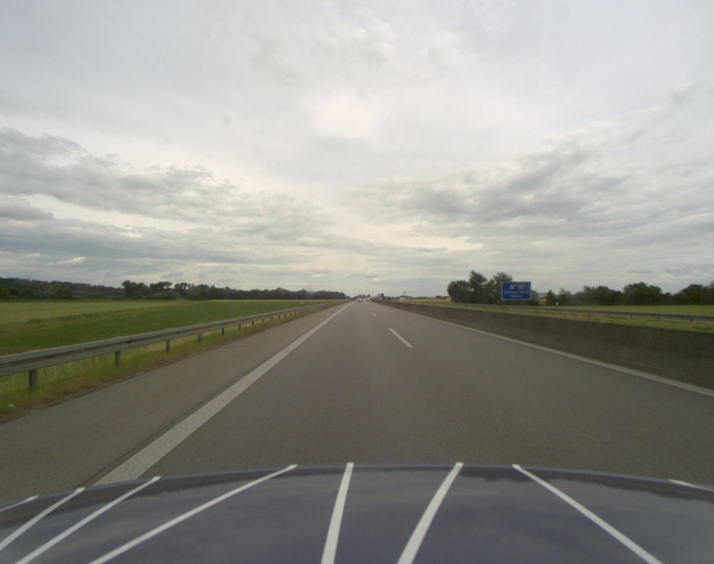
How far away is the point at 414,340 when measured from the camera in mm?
12028

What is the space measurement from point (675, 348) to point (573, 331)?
2735 millimetres

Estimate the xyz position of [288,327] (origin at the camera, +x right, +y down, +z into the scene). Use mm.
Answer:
(-4020, 2663, 18767)

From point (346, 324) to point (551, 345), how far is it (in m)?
12.0

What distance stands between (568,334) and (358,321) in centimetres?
1406

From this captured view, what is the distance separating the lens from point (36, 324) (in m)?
33.5

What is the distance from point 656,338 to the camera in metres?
6.26

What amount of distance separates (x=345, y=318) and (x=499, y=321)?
14186 mm

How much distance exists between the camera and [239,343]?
12.1 metres

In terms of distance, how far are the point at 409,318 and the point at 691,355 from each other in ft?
58.7

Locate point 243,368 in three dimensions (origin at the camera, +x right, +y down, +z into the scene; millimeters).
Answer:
(-2768, 2112, 7671)

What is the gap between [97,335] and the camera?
28674mm

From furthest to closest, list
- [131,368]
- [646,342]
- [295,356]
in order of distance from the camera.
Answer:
[295,356]
[131,368]
[646,342]

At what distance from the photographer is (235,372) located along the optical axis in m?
7.25

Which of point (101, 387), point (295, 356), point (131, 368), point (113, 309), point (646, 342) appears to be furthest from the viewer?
point (113, 309)

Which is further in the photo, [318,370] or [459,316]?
[459,316]

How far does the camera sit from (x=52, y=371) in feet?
17.6

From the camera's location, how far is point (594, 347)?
25.5 feet

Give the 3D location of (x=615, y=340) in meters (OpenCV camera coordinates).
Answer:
(5.71, 1.31, 7.19)

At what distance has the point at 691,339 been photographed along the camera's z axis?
229 inches

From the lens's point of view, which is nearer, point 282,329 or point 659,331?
point 659,331

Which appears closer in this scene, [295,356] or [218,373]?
[218,373]

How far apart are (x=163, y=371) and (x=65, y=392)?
1.85 meters
